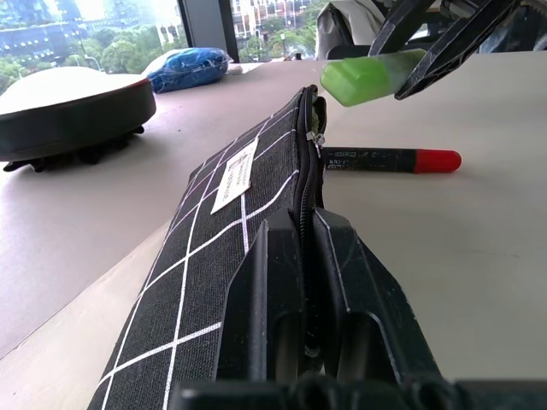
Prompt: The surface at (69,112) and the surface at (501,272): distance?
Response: 0.370 m.

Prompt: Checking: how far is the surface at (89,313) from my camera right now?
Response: 0.186 m.

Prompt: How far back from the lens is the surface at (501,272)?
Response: 0.170 m.

